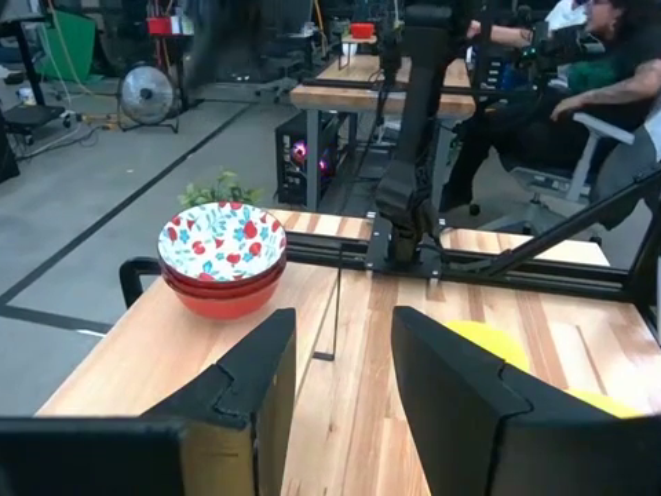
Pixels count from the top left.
### How far away along the pointing direction is the top bowl at pixel 223,239 from the gripper fingertips, in m? No need to be exact.
approx. 0.35 m

### Which way is the top bowl at pixel 223,239, left or right of the gripper jaws?
left

